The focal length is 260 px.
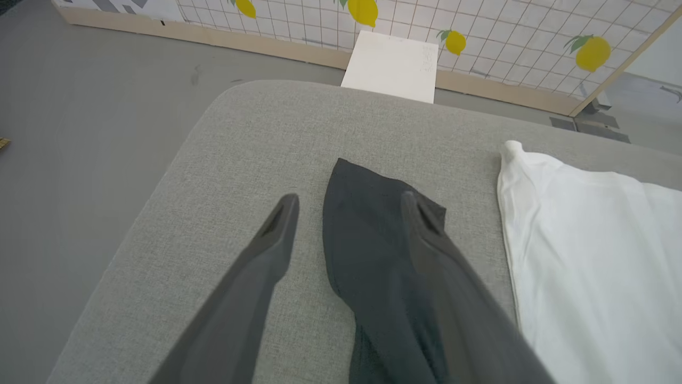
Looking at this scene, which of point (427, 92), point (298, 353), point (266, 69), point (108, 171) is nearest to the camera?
point (298, 353)

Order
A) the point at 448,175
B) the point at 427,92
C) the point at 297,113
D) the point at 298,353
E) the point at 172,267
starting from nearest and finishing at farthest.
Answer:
the point at 298,353 < the point at 172,267 < the point at 448,175 < the point at 297,113 < the point at 427,92

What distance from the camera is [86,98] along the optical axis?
0.822m

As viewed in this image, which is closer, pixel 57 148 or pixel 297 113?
pixel 297 113

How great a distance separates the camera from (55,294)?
0.569 m

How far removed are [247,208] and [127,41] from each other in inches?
44.06

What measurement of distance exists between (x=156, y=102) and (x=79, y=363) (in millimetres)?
824

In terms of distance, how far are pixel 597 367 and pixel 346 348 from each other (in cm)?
18.8

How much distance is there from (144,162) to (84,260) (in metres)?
0.278

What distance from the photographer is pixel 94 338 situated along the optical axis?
0.664ft

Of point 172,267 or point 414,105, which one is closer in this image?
point 172,267

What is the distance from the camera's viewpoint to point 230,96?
34.2cm

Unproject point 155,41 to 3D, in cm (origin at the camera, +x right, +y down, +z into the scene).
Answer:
(-67.3, -51.2, 93.4)

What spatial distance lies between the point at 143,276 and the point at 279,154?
16.7cm

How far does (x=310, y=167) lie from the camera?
269mm

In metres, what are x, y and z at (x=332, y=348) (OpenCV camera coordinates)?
(-0.005, 0.125, 0.192)

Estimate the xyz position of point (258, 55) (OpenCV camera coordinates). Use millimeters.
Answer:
(-276, -431, 890)

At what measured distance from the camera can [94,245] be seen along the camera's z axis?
62.0 centimetres

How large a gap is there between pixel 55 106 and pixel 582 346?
1328 mm

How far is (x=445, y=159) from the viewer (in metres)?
0.271

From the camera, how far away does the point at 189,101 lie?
0.813 m

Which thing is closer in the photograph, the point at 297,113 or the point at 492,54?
the point at 297,113

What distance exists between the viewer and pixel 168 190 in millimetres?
269
